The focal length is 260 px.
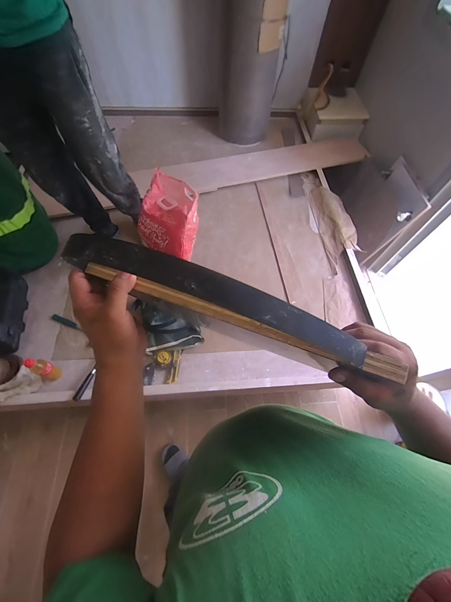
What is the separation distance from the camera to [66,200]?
102.4 cm

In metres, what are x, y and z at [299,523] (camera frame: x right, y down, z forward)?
(0.055, 0.166, 0.190)

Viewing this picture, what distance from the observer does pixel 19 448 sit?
1.197 metres

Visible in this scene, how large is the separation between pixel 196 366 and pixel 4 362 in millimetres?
759

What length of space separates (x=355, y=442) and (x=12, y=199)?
1.327 metres

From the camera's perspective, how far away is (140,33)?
4.983 feet

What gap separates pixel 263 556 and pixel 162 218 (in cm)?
95.1

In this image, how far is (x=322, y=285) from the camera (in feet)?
4.084

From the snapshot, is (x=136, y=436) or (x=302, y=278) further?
(x=302, y=278)

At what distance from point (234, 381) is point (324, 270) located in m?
0.719

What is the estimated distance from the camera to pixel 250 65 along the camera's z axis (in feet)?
4.512

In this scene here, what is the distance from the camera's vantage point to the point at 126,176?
0.934 m

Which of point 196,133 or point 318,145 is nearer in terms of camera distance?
point 318,145

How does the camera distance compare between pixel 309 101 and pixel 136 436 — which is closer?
pixel 136 436

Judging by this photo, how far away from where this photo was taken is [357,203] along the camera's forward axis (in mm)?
1527

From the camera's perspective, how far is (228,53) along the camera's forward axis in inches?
54.05

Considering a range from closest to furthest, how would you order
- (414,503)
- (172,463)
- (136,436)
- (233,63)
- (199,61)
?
(414,503) < (136,436) < (172,463) < (233,63) < (199,61)

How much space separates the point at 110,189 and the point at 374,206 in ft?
4.451

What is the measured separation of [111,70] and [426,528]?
2.388m

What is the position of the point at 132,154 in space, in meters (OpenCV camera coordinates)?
(-0.624, -0.979, 1.710)

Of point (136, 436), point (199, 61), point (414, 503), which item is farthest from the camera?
point (199, 61)

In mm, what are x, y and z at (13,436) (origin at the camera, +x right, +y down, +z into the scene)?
(-996, 637, 1200)

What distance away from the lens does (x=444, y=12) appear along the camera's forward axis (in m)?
1.127
